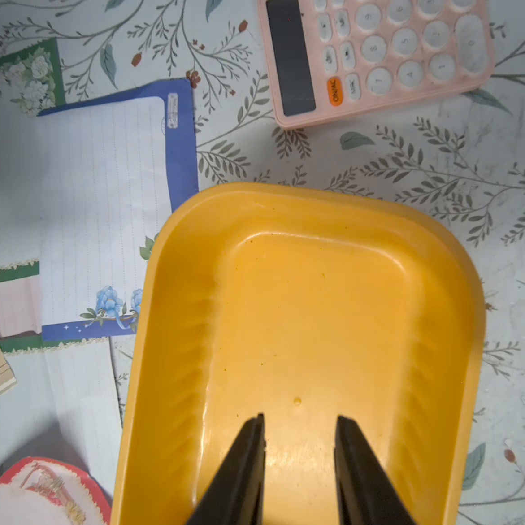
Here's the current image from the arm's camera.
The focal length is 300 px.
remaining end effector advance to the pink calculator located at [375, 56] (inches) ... 6.4
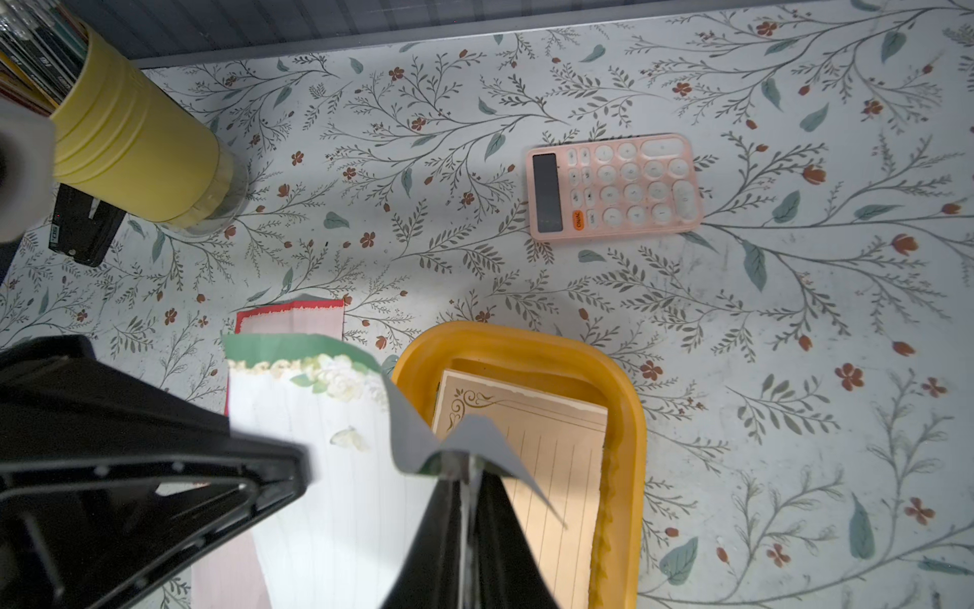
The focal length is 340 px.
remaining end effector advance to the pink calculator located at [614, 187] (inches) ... 9.8
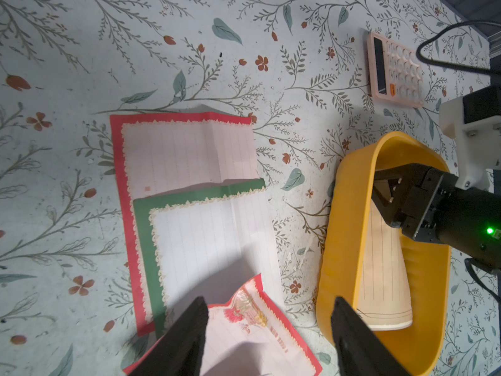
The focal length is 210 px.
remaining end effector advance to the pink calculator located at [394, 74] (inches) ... 11.1
